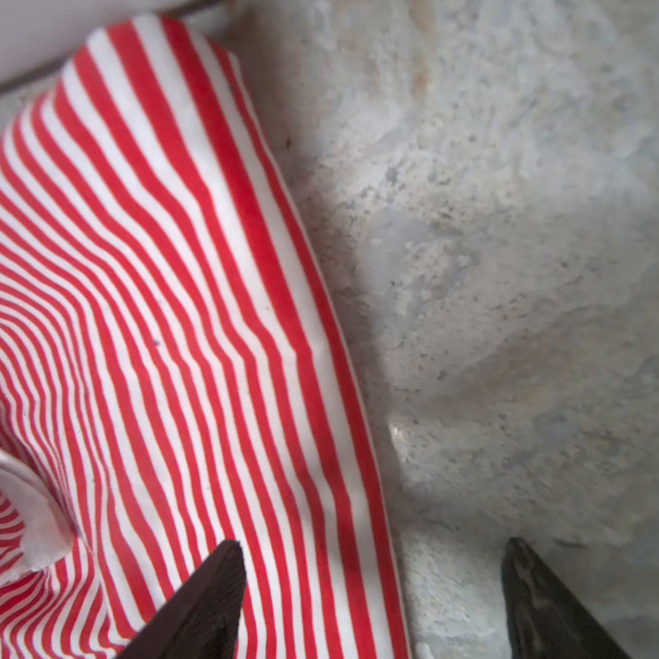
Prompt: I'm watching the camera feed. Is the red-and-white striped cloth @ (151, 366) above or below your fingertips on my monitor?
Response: above

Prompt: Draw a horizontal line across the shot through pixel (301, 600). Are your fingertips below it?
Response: no

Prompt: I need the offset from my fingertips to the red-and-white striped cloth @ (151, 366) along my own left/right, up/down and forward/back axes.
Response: left by 6.4 cm; up by 2.8 cm; forward by 4.2 cm

